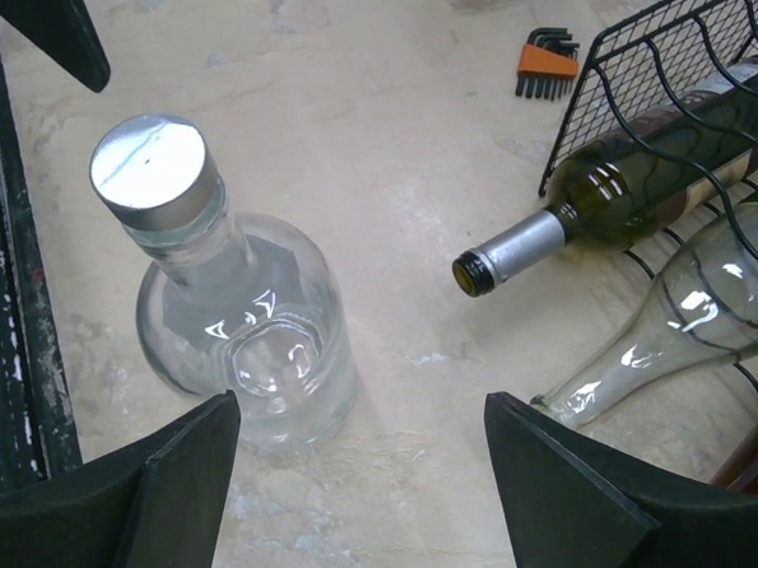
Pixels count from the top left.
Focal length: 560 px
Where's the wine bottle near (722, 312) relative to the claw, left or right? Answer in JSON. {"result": "right"}
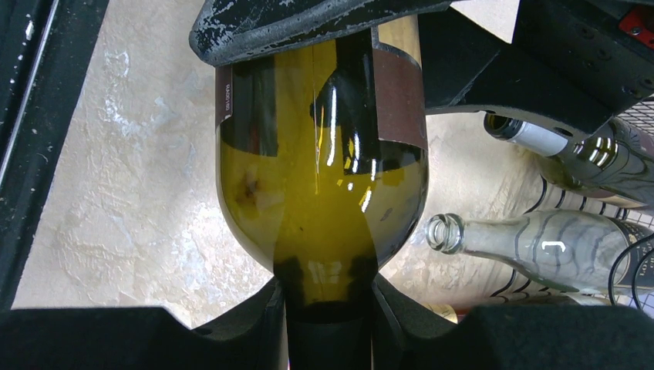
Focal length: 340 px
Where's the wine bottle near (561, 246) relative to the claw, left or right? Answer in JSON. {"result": "right"}
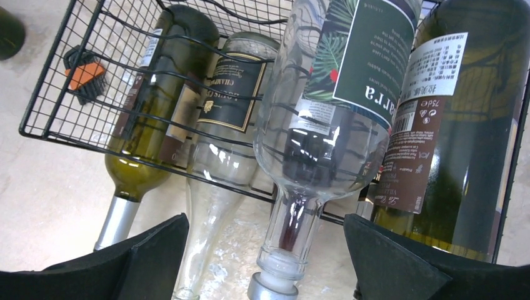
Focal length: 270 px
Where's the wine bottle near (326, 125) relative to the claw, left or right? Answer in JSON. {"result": "right"}
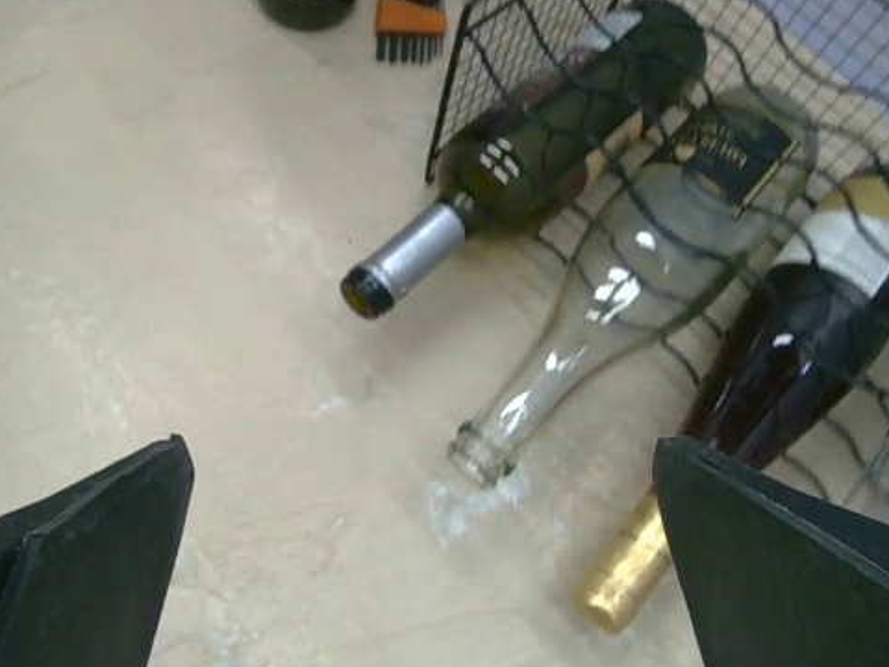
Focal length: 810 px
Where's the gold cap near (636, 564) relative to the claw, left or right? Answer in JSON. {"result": "right"}
